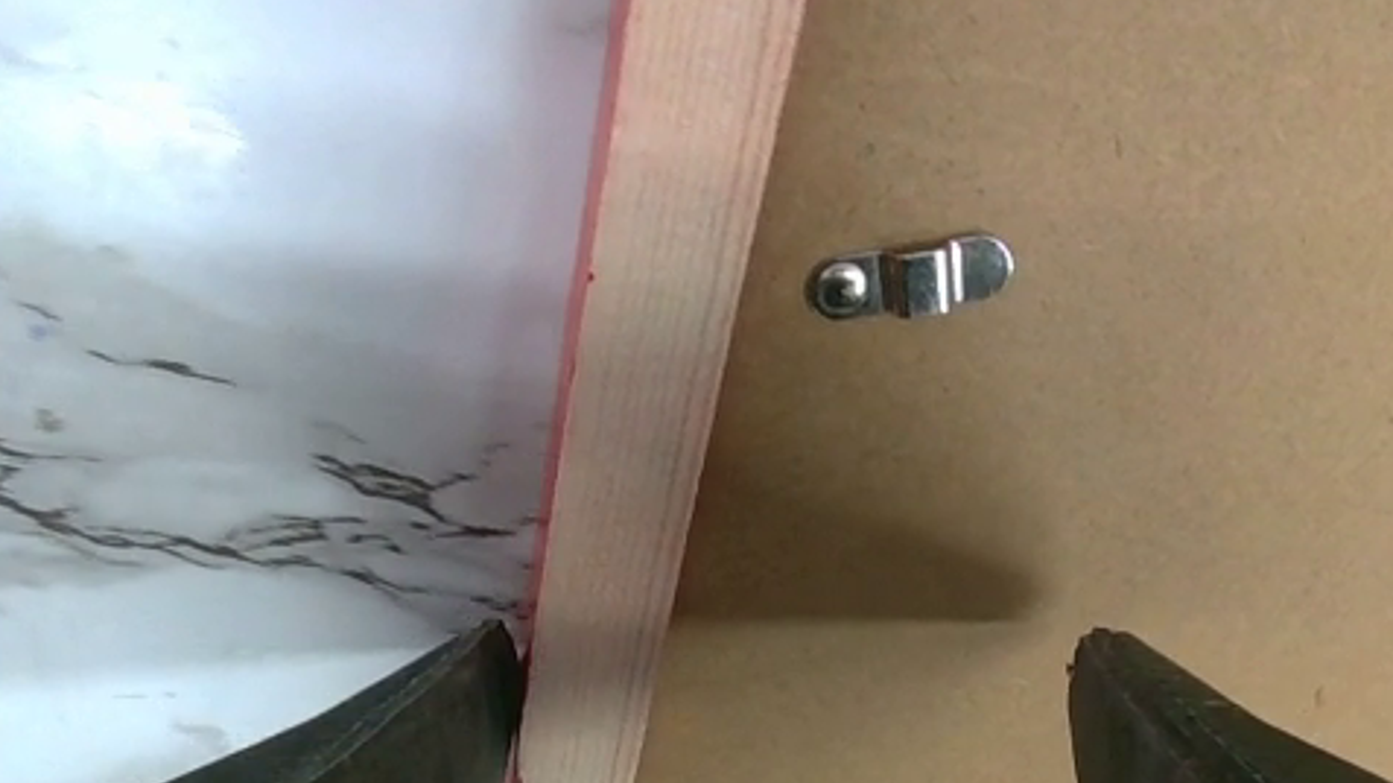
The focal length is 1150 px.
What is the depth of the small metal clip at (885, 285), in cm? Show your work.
Real size ~ 2.5 cm
Edges: (807, 299), (1011, 264)
Size in the image = sqrt((1011 - 807)**2 + (299 - 264)**2) = 207 px
Distance = focal length * real size / size in the image = 1150 * 2.5 / 207 = 13.9 cm
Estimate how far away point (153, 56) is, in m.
0.11
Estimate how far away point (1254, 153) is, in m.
0.14
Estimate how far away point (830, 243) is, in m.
0.13
